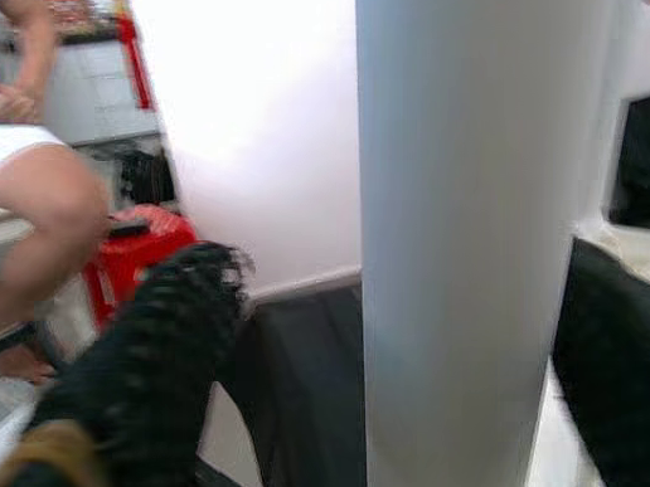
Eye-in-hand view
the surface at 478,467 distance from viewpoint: 0.085 metres.
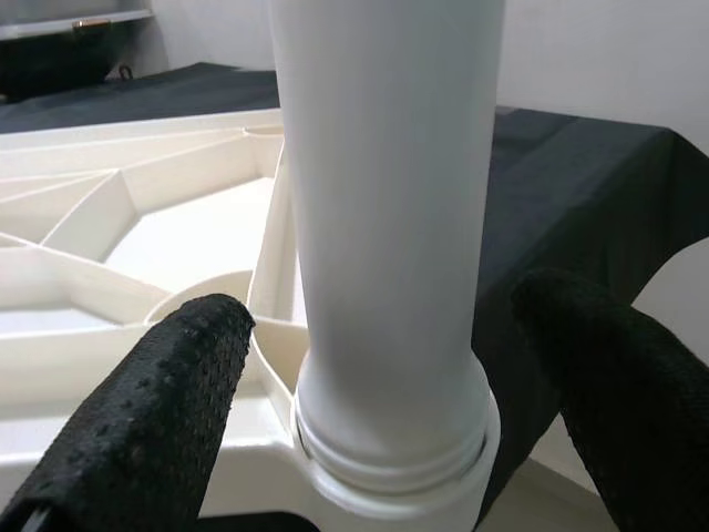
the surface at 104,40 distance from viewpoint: 0.863 metres.
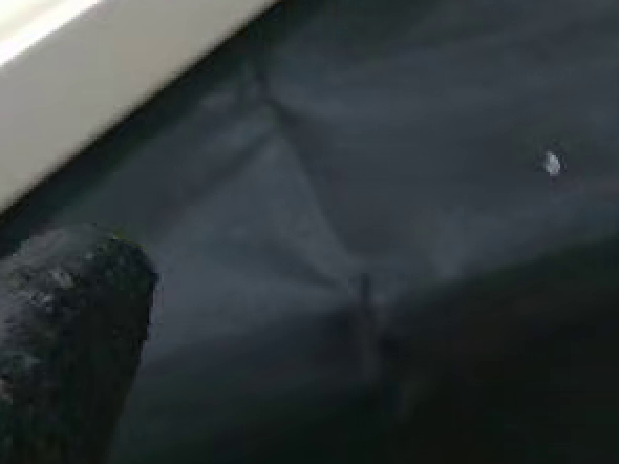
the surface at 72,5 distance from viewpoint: 0.191 metres.
